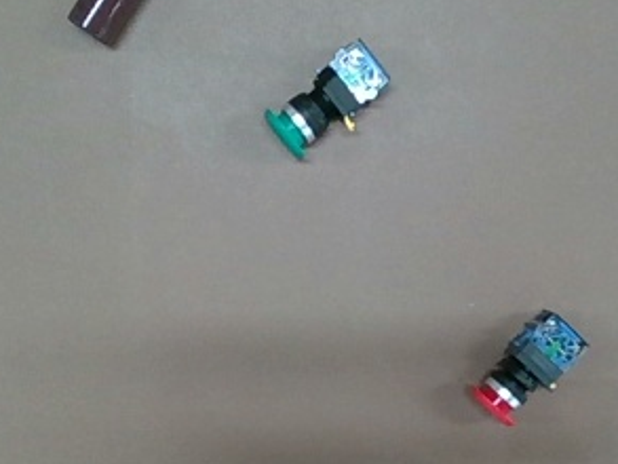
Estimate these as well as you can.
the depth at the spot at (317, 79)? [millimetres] Approximately 530 mm.
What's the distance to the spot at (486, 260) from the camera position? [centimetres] 55.5 cm.
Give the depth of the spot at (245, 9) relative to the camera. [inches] I'd say 21.5 in.
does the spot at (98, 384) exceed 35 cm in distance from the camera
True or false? True
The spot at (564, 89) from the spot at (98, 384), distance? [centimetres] The distance is about 37.5 cm.
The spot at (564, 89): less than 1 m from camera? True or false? True
